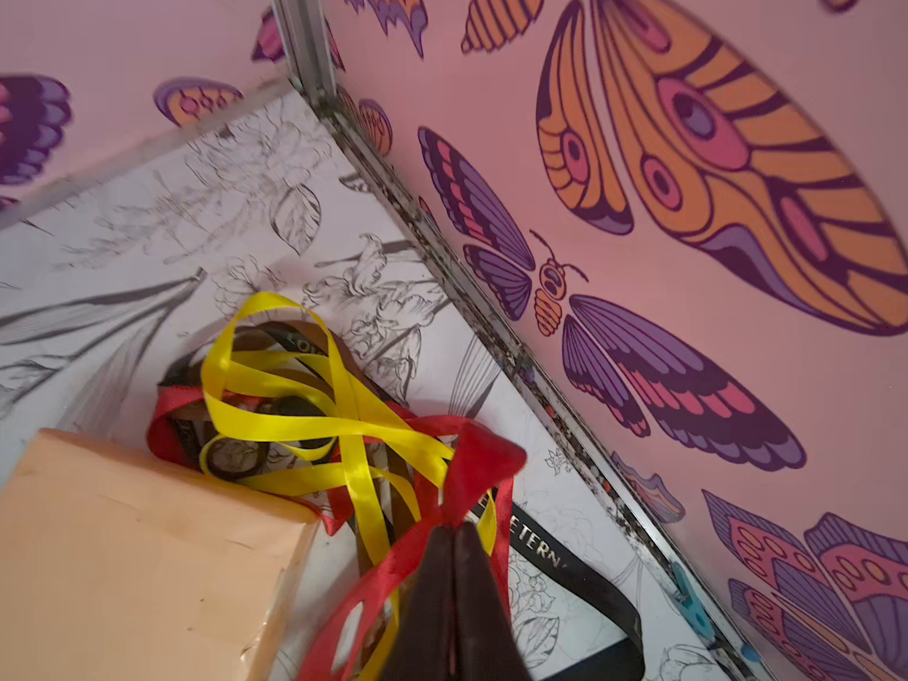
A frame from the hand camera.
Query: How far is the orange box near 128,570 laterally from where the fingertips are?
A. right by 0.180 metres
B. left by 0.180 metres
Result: B
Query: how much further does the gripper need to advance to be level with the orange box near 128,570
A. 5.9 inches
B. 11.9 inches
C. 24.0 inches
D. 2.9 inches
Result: D
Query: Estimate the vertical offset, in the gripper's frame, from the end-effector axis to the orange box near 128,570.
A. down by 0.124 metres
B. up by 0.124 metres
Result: A
